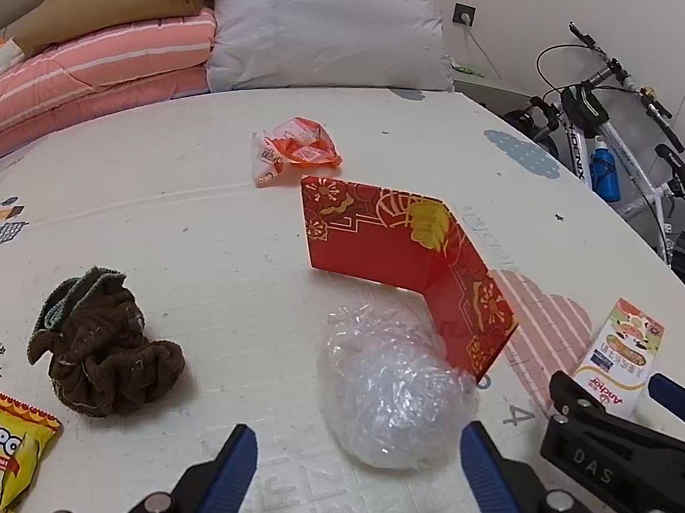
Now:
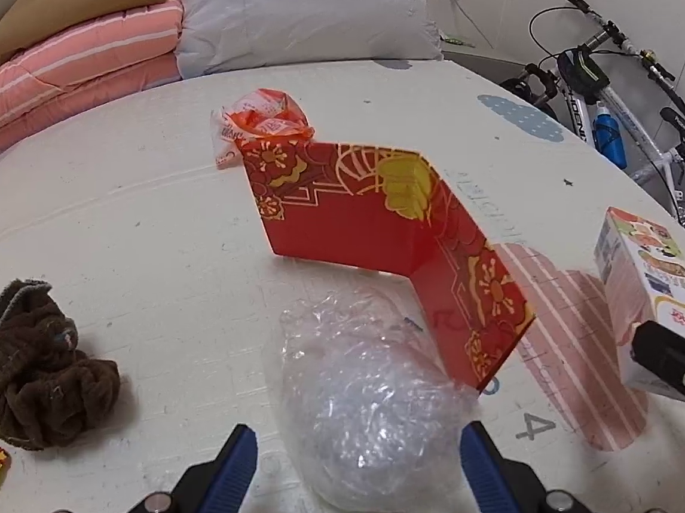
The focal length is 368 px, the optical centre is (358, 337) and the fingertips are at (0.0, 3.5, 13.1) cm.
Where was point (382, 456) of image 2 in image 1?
[406, 419]
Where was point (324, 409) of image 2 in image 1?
[364, 385]
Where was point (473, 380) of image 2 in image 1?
[472, 371]
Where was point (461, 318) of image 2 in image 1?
[464, 326]
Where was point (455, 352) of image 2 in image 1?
[458, 352]
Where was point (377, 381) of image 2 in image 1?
[404, 366]
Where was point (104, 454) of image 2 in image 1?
[164, 424]
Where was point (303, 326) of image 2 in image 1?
[347, 326]
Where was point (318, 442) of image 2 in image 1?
[359, 410]
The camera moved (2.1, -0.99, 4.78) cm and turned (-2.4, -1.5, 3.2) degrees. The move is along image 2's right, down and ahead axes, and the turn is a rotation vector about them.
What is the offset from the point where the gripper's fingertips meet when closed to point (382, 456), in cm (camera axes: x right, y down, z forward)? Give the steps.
In image 1: (406, 419)
Lens distortion: small
Without the rotation = (406, 419) rotated by (2.4, 1.5, -3.2) degrees = (419, 400)
Disparity in y = 400 - 456 = -56 px
Pixels from centre = 400 - 337 = 63 px
Depth = (focal length · move down - pixels from centre · move ahead) / disparity = (368 · (-0.99) - 63 · 4.78) / (-56) = (-364.32 - 301.14) / (-56) = -665.46 / (-56) = 11.9 cm
Right of the camera ≈ 0.8 cm
Down from the camera ≈ 4.0 cm
Offset = (right, down, depth) - fingertips = (0.8, 4.0, 11.9) - (0.0, 3.5, 13.1) = (0.8, 0.5, -1.2) cm
Is that point where the fingertips would close? yes
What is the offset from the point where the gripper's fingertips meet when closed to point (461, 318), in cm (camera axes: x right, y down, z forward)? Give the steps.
In image 1: (464, 326)
Lens distortion: small
Without the rotation = (464, 326) rotated by (2.4, 1.5, -3.2) degrees = (474, 304)
Disparity in y = 304 - 318 = -14 px
Pixels from centre = 304 - 337 = -33 px
Depth = (focal length · move down - pixels from centre · move ahead) / disparity = (368 · (-0.99) - (-33) · 4.78) / (-14) = (-364.32 - (-157.74)) / (-14) = -206.58 / (-14) = 14.8 cm
Right of the camera = (x - centre x) · depth / focal length = (461 - 358) · 14.8 / 368 = 4.1 cm
Down from the camera = (y - centre y) · depth / focal length = (318 - 337) · 14.8 / 368 = -0.8 cm
Offset = (right, down, depth) - fingertips = (4.1, -0.8, 14.8) - (0.0, 3.5, 13.1) = (4.1, -4.3, 1.7) cm
Is that point where the fingertips would close? no
